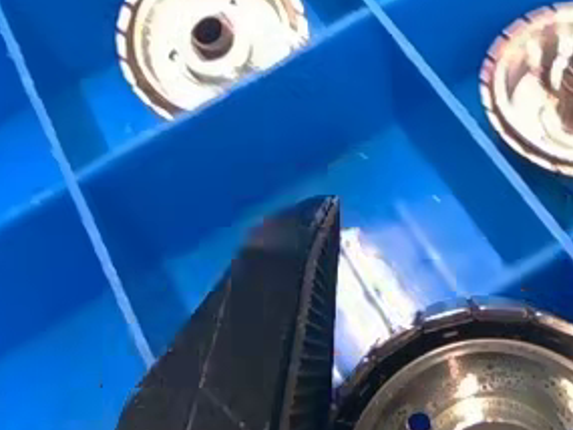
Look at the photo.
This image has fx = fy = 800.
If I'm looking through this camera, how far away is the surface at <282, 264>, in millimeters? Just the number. 85
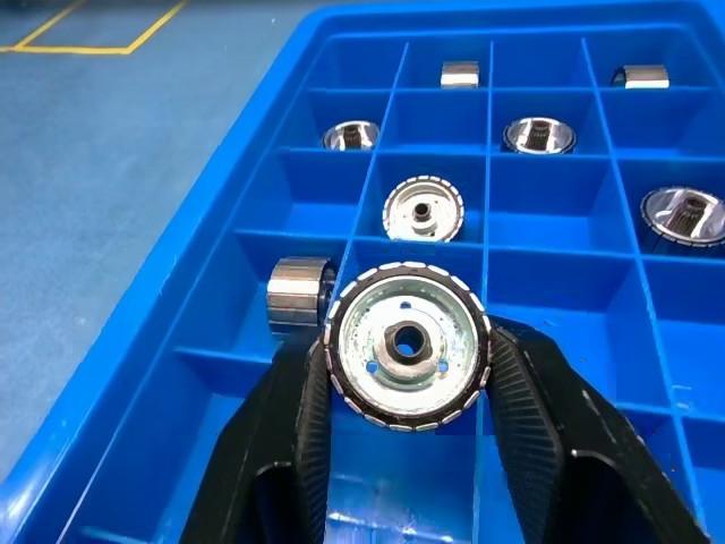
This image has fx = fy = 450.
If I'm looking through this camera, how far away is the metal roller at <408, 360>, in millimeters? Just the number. 96
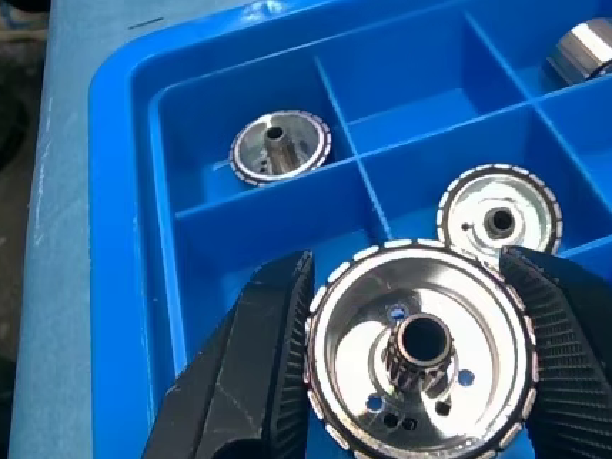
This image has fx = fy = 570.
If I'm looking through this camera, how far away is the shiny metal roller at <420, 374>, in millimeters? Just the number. 82
